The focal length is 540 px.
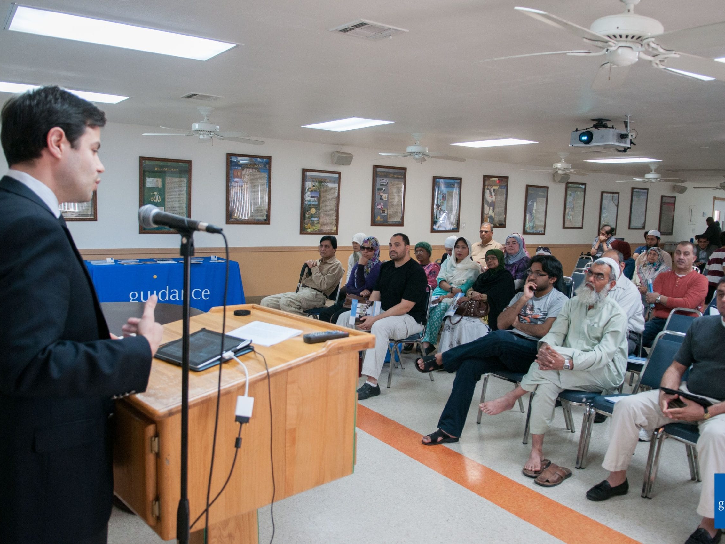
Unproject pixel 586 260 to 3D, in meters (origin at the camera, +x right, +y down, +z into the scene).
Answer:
(3.60, -0.19, 8.63)

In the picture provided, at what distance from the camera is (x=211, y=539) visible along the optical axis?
179 cm

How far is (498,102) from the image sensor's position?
5511mm

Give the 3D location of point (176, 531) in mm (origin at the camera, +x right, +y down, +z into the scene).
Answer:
(-469, 654, 1380)

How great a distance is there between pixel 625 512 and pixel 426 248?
379cm

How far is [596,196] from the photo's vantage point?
13.9 metres

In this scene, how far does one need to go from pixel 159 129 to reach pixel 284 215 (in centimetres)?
233

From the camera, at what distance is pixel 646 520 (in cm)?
270

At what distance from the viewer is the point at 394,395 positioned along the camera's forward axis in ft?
14.7

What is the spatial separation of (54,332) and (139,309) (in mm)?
2385

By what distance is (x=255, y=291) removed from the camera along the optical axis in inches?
359

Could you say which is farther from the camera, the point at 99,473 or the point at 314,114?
the point at 314,114

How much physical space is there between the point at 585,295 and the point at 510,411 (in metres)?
1.26

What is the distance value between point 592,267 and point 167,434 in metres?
2.87

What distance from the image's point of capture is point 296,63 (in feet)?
14.2

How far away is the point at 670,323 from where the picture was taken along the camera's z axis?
3.90m

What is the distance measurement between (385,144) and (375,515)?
7.72 metres

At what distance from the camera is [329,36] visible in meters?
3.62

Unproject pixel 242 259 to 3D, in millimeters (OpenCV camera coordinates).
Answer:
(-1949, -200, 8847)

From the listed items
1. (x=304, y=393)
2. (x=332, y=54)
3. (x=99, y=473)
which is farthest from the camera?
(x=332, y=54)

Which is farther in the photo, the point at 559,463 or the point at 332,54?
the point at 332,54

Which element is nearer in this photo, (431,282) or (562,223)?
(431,282)

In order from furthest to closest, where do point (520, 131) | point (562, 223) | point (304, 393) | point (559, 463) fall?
point (562, 223) > point (520, 131) > point (559, 463) > point (304, 393)
